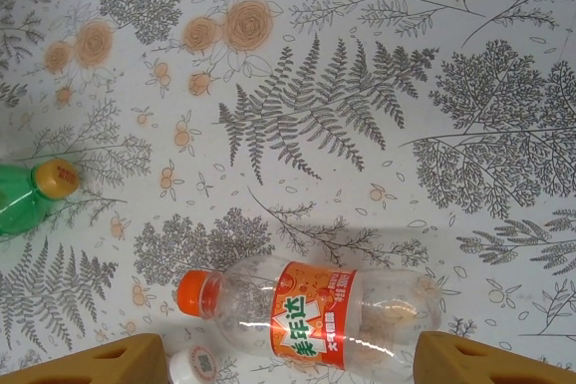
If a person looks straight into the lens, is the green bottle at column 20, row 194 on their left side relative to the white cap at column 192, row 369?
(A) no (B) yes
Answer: (A) no
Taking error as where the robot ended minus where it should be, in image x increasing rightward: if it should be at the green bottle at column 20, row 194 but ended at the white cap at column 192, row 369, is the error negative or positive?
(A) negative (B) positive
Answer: (B) positive
